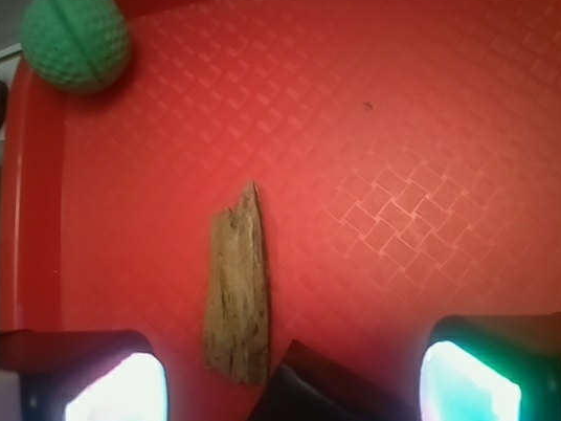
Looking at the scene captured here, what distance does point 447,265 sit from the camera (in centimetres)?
11.2

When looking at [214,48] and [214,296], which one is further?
[214,48]

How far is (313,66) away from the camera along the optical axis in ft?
0.429

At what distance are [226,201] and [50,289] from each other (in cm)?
8.2

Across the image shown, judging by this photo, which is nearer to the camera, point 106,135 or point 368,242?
point 368,242

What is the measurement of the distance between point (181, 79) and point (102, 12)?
0.124ft

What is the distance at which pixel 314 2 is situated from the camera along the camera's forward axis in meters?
0.134

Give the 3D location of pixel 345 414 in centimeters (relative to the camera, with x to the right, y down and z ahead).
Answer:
(1.8, 5.5, 8.9)

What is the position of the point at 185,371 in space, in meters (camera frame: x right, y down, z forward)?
(-0.035, 0.059, 0.123)

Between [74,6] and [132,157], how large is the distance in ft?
0.195

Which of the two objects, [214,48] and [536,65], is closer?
[536,65]

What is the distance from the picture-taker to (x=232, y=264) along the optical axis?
0.112m

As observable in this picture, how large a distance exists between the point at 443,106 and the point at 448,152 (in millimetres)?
17

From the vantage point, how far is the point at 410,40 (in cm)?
12.5

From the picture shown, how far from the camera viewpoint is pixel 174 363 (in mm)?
124

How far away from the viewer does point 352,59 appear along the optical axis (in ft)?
0.421

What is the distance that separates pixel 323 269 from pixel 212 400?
62mm

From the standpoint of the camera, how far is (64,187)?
145 mm

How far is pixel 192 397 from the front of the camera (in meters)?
0.121

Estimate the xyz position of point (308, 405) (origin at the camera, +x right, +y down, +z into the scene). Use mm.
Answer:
(8, 54, 91)

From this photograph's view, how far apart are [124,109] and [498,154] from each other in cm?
14.5
